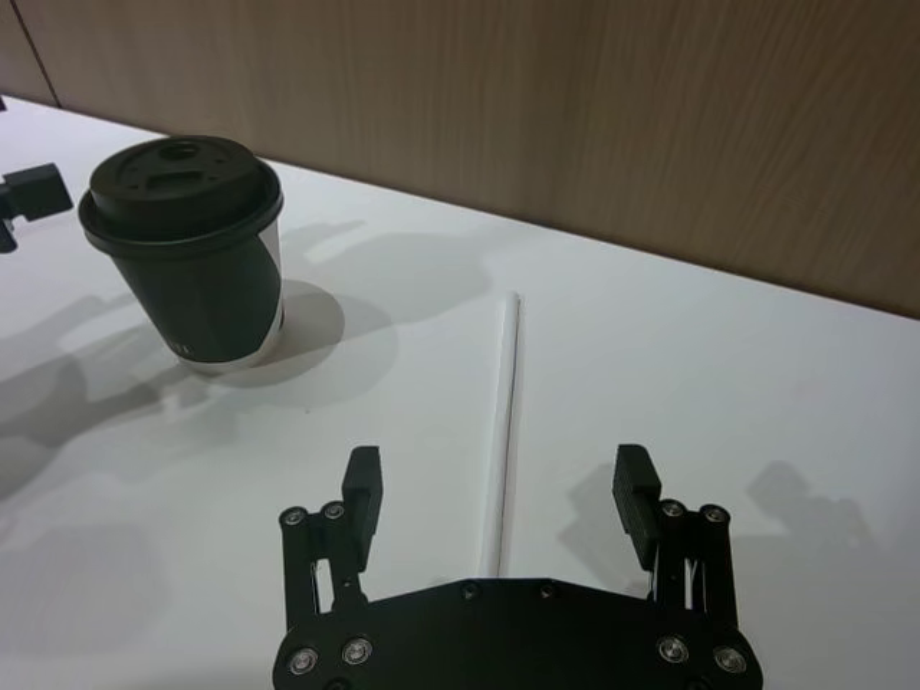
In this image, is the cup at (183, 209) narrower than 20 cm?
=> yes
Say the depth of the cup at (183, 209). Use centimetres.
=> 22.6 cm
